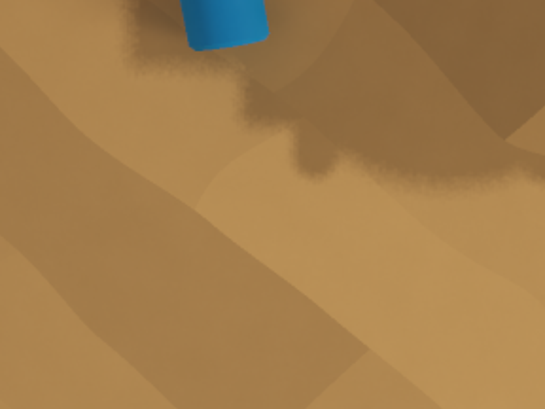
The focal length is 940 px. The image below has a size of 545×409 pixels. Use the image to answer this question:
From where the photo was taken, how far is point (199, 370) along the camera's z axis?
22.2 cm

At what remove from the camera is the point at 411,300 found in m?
0.21

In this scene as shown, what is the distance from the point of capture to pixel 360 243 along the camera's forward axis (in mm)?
211

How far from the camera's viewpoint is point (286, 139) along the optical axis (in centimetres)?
20.7

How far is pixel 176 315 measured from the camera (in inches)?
8.63
